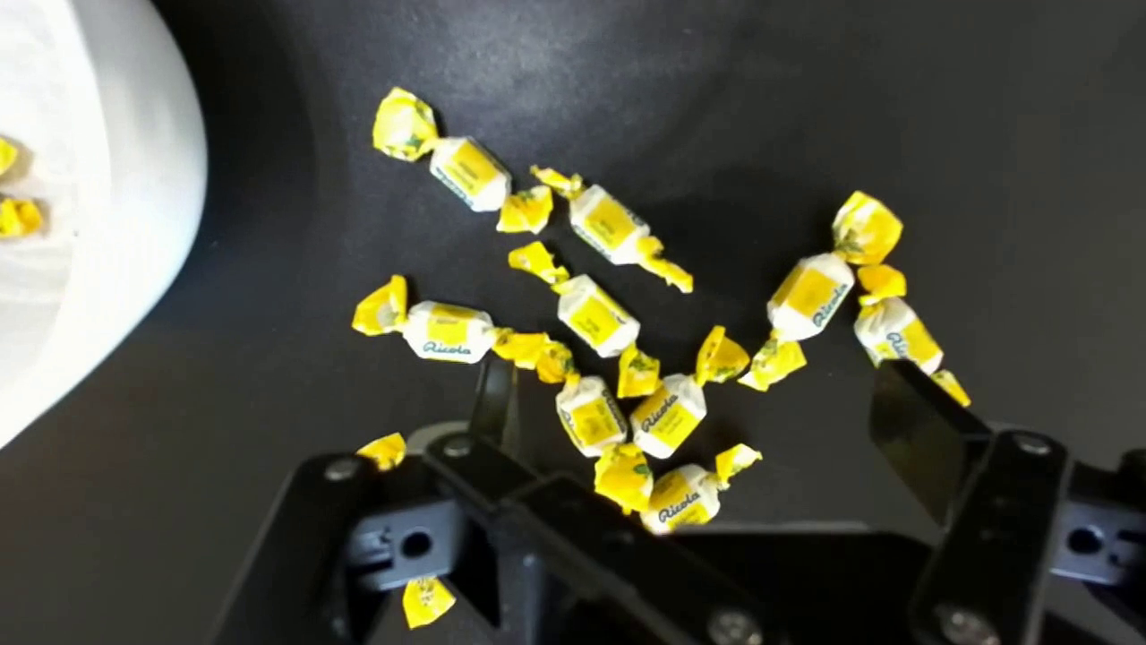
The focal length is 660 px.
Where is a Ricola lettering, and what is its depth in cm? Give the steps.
Pixel: (674, 509)
Opposite edges: (658, 519), (698, 493)
Size in the image = sqrt((698 - 658)^2 + (519 - 493)^2) = 48 px
Actual size: about 1.5 cm
Depth = focal length * actual size / size in the image = 660 * 1.5 / 48 = 20.6 cm
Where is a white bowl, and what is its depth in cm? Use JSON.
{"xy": [129, 209], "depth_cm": 13.3}
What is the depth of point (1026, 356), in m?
0.198
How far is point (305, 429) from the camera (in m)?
0.219
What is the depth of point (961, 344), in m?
0.198
